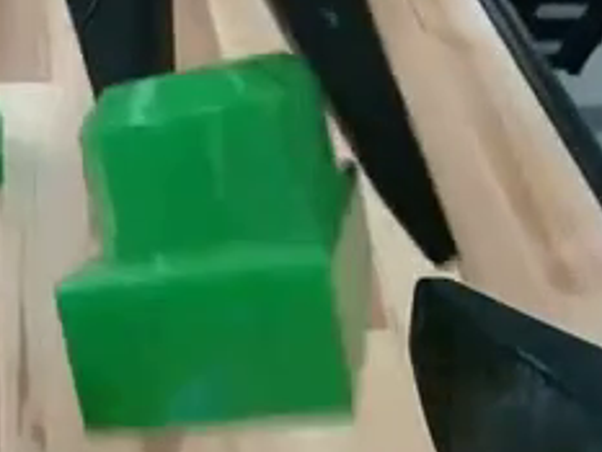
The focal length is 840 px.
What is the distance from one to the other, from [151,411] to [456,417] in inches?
1.35

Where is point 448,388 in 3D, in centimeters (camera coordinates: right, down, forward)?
(1.6, 1.8, 10.2)

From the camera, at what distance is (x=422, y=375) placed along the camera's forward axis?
0.110 metres

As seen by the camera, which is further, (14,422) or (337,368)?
(14,422)

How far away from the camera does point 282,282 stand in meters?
0.093

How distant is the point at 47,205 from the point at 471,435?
0.329 m

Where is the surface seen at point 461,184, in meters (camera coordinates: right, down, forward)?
(0.081, -0.023, 0.466)

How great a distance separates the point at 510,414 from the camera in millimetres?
91

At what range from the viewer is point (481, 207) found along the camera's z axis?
460mm

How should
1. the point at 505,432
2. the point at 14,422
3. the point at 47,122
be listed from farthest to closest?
the point at 47,122, the point at 14,422, the point at 505,432

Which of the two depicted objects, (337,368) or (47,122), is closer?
(337,368)

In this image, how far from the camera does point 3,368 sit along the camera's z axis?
33.7cm

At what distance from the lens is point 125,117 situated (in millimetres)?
99

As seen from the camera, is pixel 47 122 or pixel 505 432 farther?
pixel 47 122

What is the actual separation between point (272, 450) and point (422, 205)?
234 mm

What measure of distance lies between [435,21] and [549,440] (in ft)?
1.623

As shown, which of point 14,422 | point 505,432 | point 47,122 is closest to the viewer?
point 505,432

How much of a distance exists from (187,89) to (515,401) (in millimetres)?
50

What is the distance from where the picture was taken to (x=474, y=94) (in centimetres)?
51.6

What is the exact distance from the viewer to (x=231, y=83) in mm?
102

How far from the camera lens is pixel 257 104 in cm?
9.8

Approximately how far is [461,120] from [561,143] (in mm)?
57

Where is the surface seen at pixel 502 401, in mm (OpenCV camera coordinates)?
(20, 18, 92)
